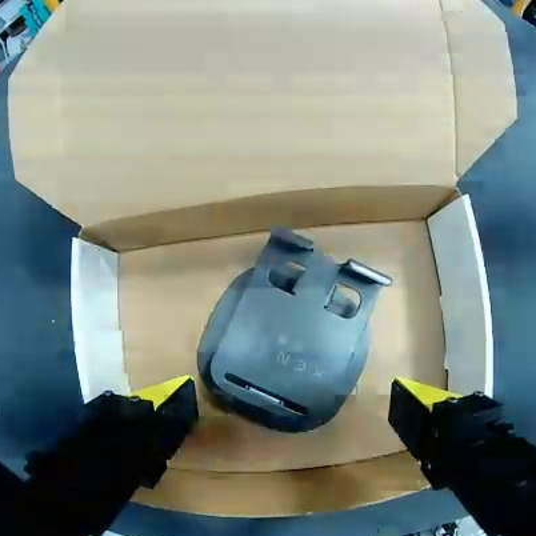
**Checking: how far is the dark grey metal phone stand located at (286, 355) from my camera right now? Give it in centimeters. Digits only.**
12.0

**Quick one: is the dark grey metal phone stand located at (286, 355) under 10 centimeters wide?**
yes

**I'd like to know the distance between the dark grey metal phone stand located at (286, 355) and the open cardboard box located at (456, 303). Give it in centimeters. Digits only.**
8.9

